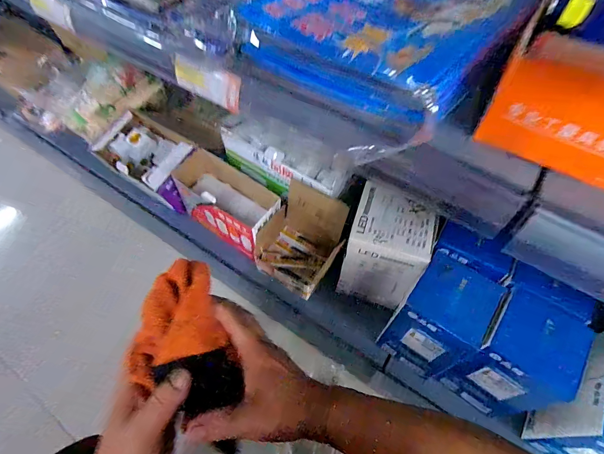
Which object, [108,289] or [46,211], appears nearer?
[46,211]

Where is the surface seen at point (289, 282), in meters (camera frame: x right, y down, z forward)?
(-0.025, 0.111, 0.666)

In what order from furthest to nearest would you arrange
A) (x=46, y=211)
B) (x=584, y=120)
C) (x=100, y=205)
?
(x=100, y=205) → (x=46, y=211) → (x=584, y=120)

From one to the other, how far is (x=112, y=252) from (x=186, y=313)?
1.881 feet

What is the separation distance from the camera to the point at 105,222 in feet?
2.44

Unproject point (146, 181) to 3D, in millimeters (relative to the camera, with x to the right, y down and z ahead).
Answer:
(-317, -93, 686)

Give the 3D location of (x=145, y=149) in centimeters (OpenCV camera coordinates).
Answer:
(-36.8, -18.2, 79.5)

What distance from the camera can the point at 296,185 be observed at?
24.81 inches

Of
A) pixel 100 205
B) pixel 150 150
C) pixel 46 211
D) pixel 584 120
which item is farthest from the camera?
pixel 150 150

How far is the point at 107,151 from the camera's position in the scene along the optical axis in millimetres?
743

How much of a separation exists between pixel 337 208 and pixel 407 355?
288 millimetres

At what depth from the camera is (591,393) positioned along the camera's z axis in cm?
48.6

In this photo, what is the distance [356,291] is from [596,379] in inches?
14.54

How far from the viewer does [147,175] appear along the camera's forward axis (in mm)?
692

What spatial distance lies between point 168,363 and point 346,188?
41.9 centimetres

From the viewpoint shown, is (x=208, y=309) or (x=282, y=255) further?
(x=282, y=255)

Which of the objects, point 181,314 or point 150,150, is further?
point 150,150

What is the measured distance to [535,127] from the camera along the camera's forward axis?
0.25 metres

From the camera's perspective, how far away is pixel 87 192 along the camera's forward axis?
2.203 ft

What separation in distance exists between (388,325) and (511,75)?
1.481 feet

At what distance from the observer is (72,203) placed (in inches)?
25.26

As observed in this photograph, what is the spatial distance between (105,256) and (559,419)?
879 millimetres

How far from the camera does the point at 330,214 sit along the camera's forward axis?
24.47 inches
